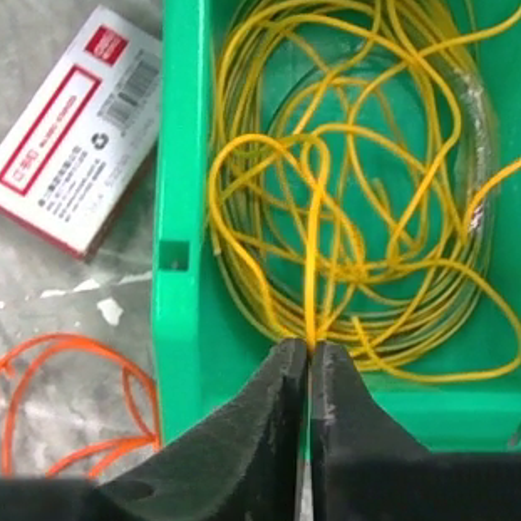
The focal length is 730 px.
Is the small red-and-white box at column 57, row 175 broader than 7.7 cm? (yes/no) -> no
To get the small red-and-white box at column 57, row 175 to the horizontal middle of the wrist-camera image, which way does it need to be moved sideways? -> right
